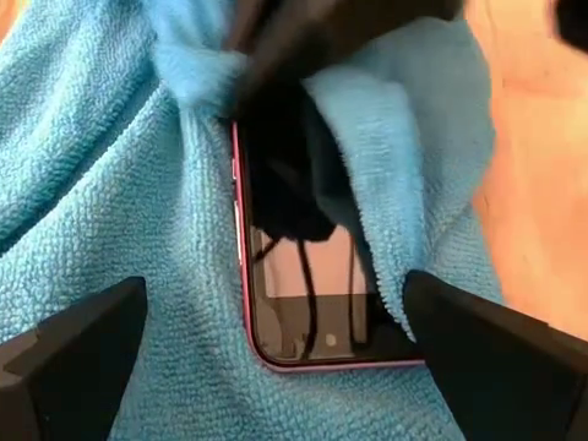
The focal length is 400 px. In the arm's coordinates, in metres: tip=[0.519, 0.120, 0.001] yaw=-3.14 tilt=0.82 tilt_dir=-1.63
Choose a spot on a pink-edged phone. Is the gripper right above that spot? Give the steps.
Pink-edged phone: at (317, 282)
Spot straight below the gripper: (275, 298)
Gap right in the image ≈ 0.012 m
Gap up in the image ≈ 0.004 m
Image right, in the arm's axes = (cos(yaw), sin(yaw)) = (cos(-3.14), sin(-3.14)) = (-1.000, -0.002)
Image up, in the arm's axes = (-sin(yaw), cos(yaw)) = (0.002, -1.000)
Move = gap right · image right + gap up · image up = 0.012 · (-1.000, -0.002) + 0.004 · (0.002, -1.000) = (-0.012, -0.004) m
New position = tip + move = (0.519, 0.120) + (-0.012, -0.004) = (0.507, 0.116) m
Length of the move = √((-0.012)² + (-0.004)²) = 0.013 m
Lined up (within 0.02 m)? 0.013 < 0.02, so yes
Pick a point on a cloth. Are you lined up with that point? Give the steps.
Cloth: at (66, 210)
Spot straight below the gripper: (275, 298)
Gap right in the image ≈ -0.062 m
Gap up in the image ≈ 0.024 m
Image right, in the arm's axes = (cos(yaw), sin(yaw)) = (cos(-3.14), sin(-3.14)) = (-1.000, -0.002)
Image up, in the arm's axes = (-sin(yaw), cos(yaw)) = (0.002, -1.000)
Move = gap right · image right + gap up · image up = -0.062 · (-1.000, -0.002) + 0.024 · (0.002, -1.000) = (0.062, -0.024) m
New position = tip + move = (0.519, 0.120) + (0.062, -0.024) = (0.581, 0.096) m
Length of the move = √(0.062² + (-0.024)²) = 0.066 m
Lined up (within 0.02 m)? 0.066 ≥ 0.02, so no
